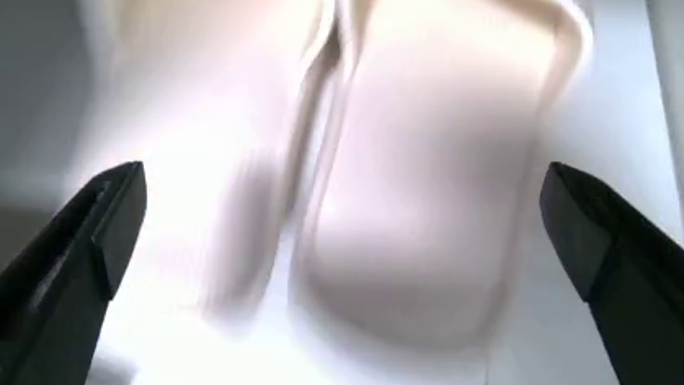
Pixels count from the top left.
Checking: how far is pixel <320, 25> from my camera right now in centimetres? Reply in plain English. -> Roughly 19 cm from the viewpoint.
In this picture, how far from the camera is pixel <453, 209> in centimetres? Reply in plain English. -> 17 cm, roughly.
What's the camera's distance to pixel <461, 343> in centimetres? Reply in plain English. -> That's 15 cm.
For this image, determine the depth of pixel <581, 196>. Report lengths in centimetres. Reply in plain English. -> The depth is 11 cm.
